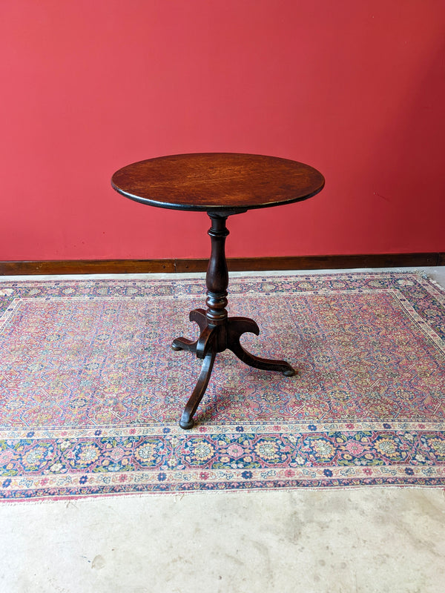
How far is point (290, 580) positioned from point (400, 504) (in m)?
0.49

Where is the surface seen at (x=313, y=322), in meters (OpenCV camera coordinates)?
(0.50, 0.15, 2.84)

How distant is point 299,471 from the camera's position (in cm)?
185

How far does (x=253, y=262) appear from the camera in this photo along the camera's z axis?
3.43 m

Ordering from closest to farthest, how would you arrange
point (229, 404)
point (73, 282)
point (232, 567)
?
point (232, 567) < point (229, 404) < point (73, 282)

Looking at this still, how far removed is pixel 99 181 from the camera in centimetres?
320

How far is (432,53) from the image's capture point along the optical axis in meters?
3.03

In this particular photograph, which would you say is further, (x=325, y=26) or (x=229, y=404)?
(x=325, y=26)

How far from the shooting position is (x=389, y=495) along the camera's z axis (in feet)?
5.76

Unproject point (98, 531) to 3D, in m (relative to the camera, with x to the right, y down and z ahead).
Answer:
(-0.39, 0.75, 1.62)

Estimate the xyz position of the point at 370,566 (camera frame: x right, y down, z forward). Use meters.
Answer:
(0.44, 0.81, 1.53)

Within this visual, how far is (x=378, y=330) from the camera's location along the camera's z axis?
9.06 ft

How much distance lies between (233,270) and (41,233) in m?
1.28

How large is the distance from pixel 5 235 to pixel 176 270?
1.13 metres

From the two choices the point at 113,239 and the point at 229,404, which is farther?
the point at 113,239

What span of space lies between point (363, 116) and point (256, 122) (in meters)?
0.66

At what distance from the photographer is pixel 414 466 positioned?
1872 mm

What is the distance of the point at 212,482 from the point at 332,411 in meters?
0.63

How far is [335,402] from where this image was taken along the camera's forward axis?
2209 millimetres

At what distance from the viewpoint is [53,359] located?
8.22 feet

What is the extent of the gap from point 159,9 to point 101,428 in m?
2.27

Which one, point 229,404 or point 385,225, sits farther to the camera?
point 385,225

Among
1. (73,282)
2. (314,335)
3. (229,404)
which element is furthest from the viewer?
(73,282)
